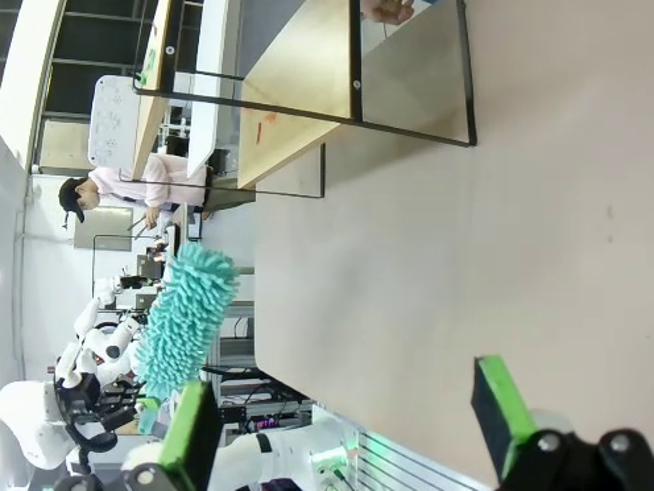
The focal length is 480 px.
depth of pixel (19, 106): 444 centimeters
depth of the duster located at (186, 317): 67 centimeters
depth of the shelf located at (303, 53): 54 centimeters
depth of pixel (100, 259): 529 centimeters
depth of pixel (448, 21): 54 centimeters
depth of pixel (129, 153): 67 centimeters
